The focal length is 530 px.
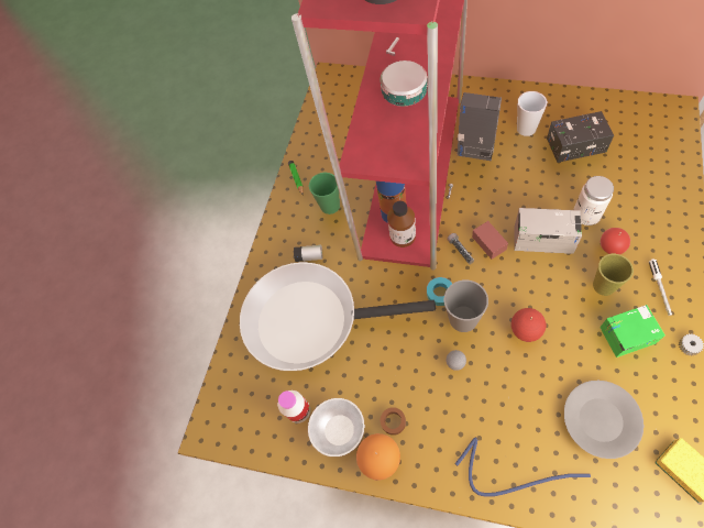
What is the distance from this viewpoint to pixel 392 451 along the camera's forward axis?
0.947 m

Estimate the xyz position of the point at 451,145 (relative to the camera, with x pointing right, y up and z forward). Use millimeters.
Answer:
(245, 291, 1298)

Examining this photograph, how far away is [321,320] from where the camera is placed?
3.758ft

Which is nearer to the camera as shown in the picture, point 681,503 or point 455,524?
point 681,503

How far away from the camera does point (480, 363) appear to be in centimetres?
105.9

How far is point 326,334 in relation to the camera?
112.9 cm

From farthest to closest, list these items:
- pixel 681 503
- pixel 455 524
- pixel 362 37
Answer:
pixel 455 524
pixel 362 37
pixel 681 503

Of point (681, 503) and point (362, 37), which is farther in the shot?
point (362, 37)

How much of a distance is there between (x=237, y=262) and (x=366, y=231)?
1100mm

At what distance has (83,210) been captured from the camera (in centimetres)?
242.4

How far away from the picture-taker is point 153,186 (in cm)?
243.5

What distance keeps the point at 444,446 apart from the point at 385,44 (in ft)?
2.574

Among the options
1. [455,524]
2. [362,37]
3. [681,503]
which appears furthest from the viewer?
[455,524]

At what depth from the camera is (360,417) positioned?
1.018 m

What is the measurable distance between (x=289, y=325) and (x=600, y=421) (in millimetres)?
645

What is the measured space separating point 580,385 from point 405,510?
932 millimetres

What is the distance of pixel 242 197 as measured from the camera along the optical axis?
2.343 metres

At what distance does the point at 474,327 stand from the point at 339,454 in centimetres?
36.6

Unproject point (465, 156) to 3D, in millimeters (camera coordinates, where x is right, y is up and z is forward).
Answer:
(279, 263, 1292)

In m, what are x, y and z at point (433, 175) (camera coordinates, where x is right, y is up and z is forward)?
(0.134, 0.144, 0.861)

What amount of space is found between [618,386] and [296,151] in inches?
36.08

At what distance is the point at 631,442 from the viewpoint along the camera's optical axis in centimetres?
93.8
